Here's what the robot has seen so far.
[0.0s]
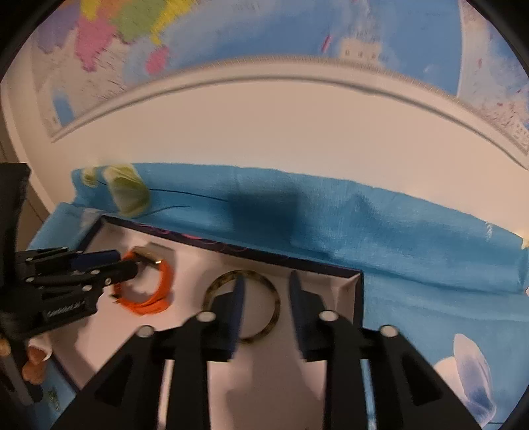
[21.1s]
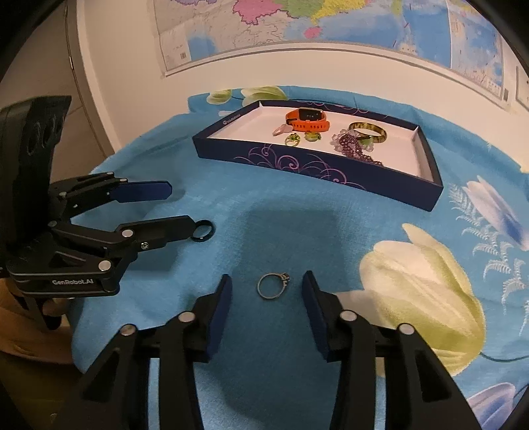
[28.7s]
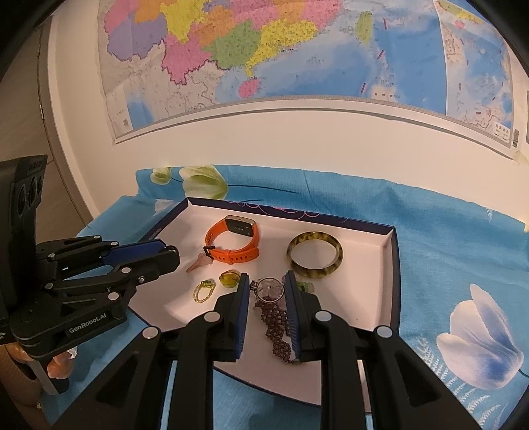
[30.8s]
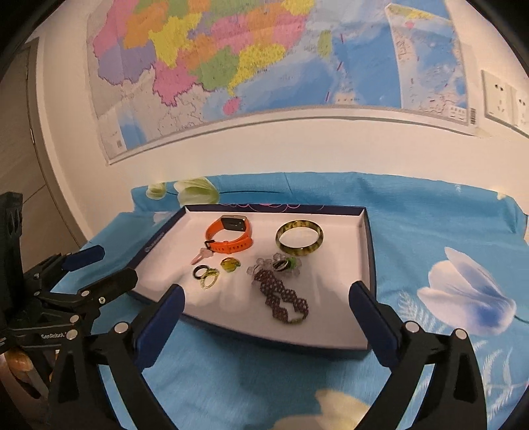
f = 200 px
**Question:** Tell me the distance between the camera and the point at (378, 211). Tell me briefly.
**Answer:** The point at (378, 211) sits 285 mm from the camera.

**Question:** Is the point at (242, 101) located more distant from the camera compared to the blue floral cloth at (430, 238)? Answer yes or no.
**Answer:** Yes.

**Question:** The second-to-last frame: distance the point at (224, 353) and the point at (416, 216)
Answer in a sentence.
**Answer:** Measured point to point, the point at (224, 353) and the point at (416, 216) are 282 mm apart.

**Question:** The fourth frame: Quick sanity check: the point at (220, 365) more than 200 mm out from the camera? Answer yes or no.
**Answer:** No.

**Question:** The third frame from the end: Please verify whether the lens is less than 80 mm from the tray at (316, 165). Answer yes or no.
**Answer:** No.

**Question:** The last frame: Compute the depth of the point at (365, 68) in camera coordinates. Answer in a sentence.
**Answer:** The z-distance from the camera to the point at (365, 68) is 196 mm.

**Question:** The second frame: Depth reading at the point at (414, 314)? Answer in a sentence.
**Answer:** From the lens, the point at (414, 314) is about 95 mm away.

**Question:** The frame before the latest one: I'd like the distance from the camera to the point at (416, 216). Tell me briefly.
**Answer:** The depth of the point at (416, 216) is 224 mm.

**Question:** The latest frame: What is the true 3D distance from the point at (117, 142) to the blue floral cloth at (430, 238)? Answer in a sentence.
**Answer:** The direct distance between the point at (117, 142) and the blue floral cloth at (430, 238) works out to 742 mm.

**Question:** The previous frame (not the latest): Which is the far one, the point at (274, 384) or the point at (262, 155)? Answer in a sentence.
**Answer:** Of the point at (274, 384) and the point at (262, 155), the more remote from the camera is the point at (262, 155).

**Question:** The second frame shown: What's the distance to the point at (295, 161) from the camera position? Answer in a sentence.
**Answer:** The point at (295, 161) appears at a camera distance of 194 mm.

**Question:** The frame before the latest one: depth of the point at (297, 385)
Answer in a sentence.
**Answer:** The camera is separated from the point at (297, 385) by 119 mm.

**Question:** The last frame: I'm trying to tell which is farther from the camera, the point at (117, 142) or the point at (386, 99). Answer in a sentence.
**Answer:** Given the point at (117, 142) and the point at (386, 99), the farther one from the lens is the point at (117, 142).

